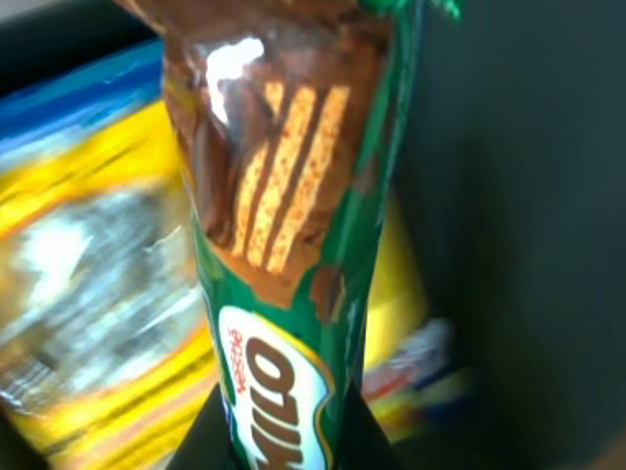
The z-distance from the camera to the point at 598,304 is 205 mm.
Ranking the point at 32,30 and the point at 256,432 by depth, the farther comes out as the point at 32,30.
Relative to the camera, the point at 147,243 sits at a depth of 177 mm.
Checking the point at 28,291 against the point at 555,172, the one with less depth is the point at 28,291.
